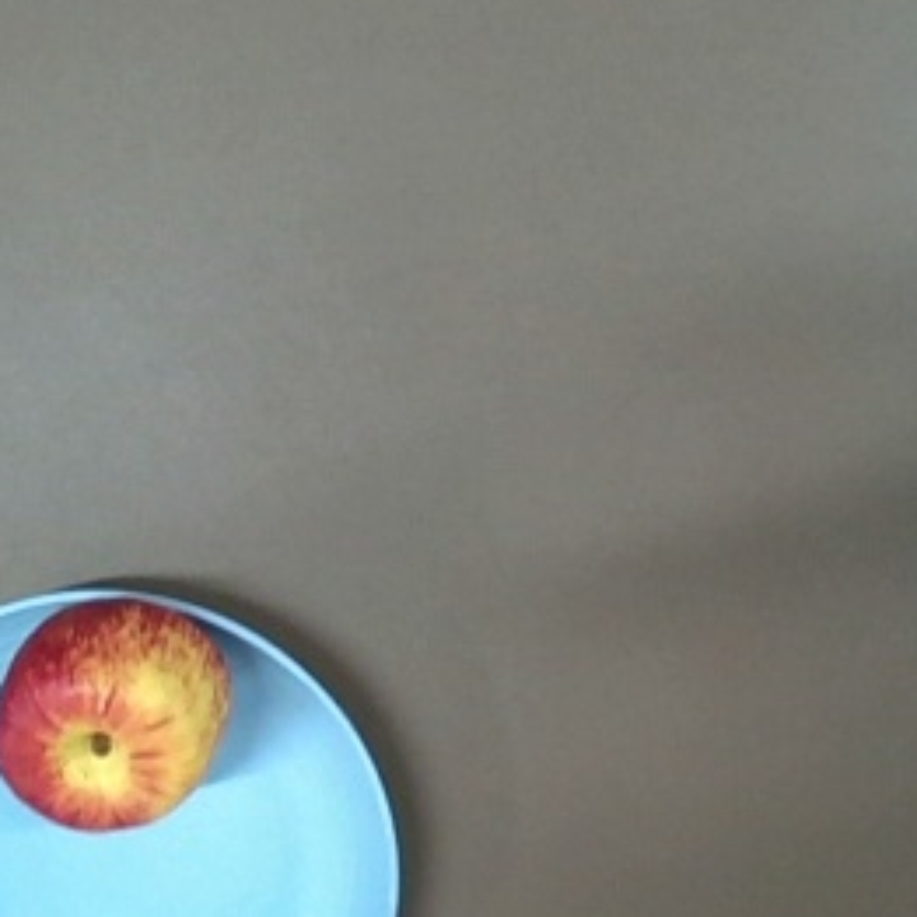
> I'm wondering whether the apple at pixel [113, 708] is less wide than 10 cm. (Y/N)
Y
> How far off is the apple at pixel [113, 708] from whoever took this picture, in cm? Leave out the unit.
40.4
